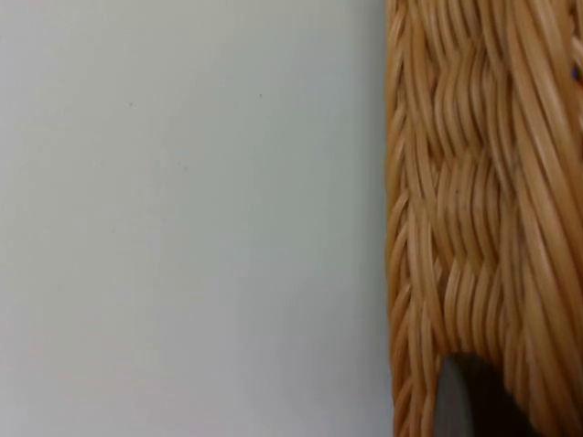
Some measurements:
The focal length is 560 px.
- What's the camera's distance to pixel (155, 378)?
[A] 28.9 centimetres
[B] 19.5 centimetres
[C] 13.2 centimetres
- [B]
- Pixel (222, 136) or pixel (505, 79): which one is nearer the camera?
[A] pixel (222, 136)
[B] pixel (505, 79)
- [B]
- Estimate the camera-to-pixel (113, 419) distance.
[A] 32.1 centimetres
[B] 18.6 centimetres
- [B]
